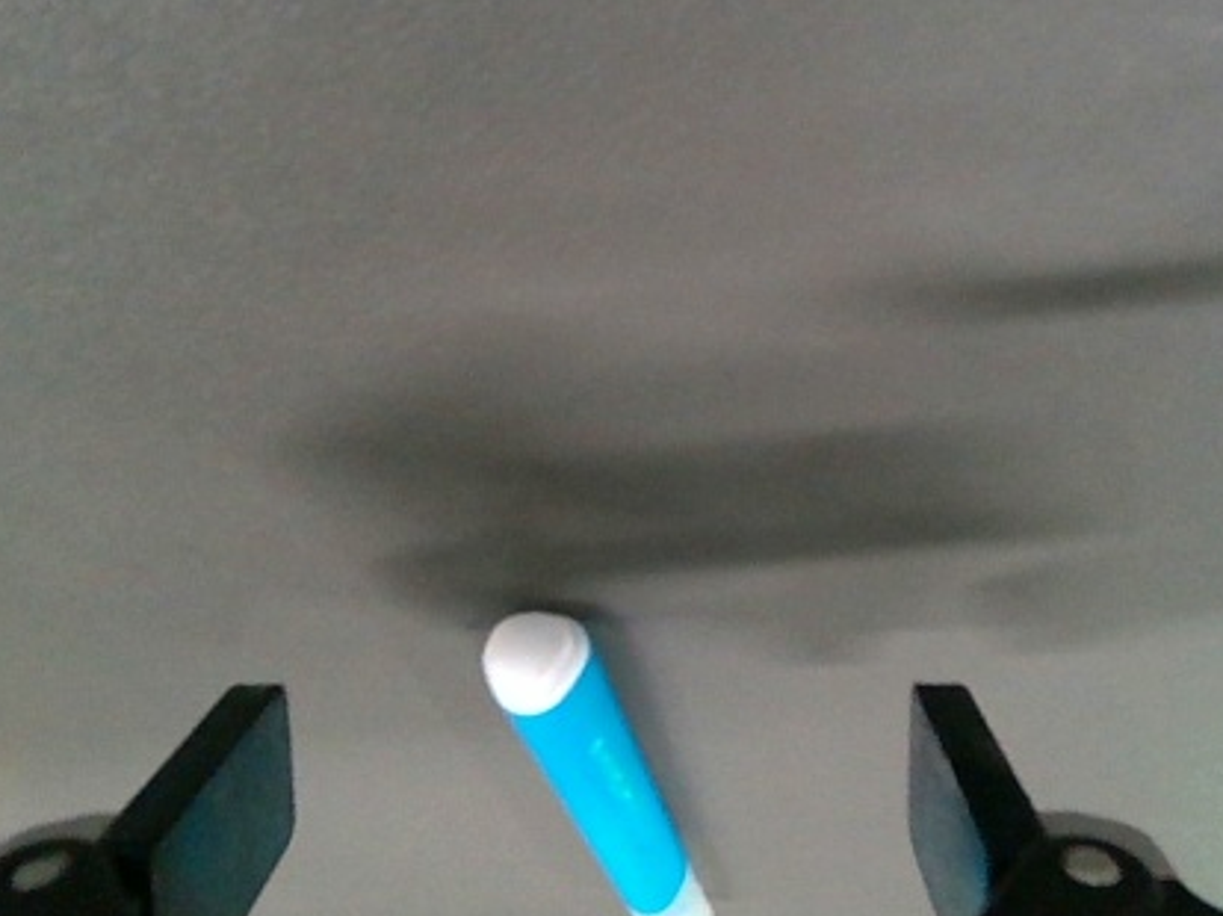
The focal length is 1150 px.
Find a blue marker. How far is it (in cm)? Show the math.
Pixel: (547, 681)
Endpoints: (566, 806), (645, 766)
Size in the image = sqrt((645 - 566)^2 + (806 - 766)^2) = 89 px
Actual size ≈ 1.3 cm
Depth = focal length * actual size / size in the image = 1150 * 1.3 / 89 = 16.8 cm
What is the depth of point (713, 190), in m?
0.105
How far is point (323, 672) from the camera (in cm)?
18.0
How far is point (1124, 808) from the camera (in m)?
0.202
